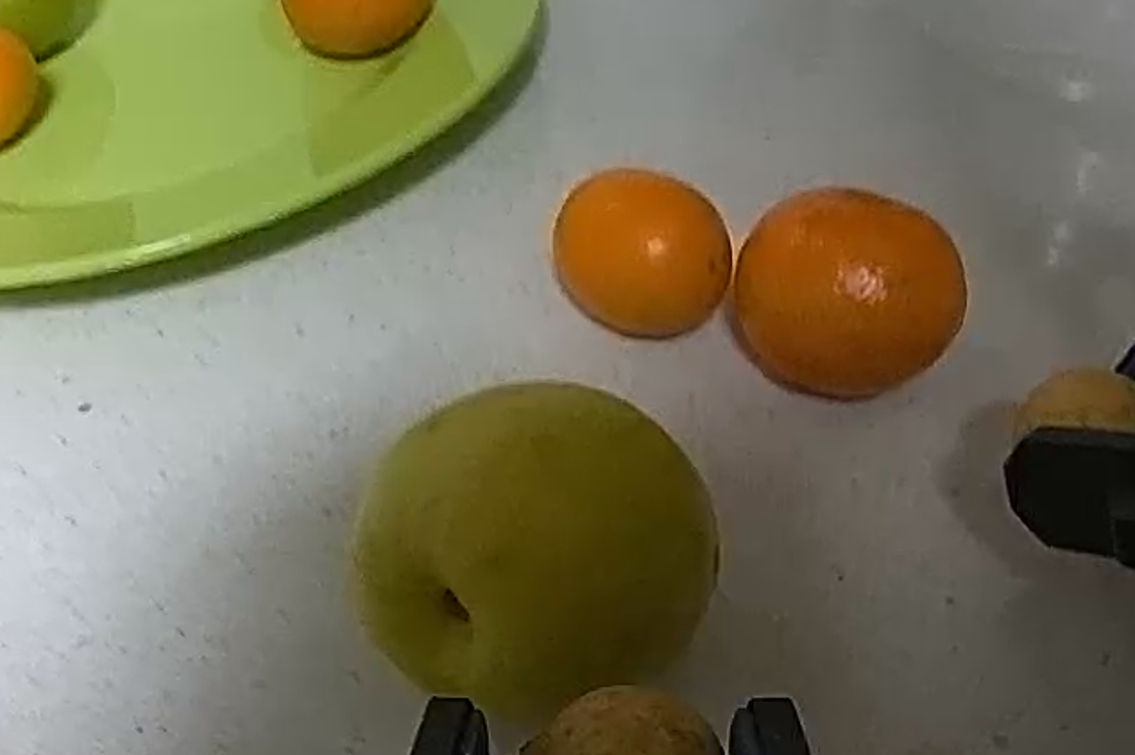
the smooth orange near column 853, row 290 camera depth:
18.8 centimeters
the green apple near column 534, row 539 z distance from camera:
13.6 centimeters
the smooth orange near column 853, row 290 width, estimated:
4.3 centimeters
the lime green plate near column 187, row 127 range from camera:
26.6 centimeters
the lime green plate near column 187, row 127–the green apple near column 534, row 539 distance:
19.1 centimeters
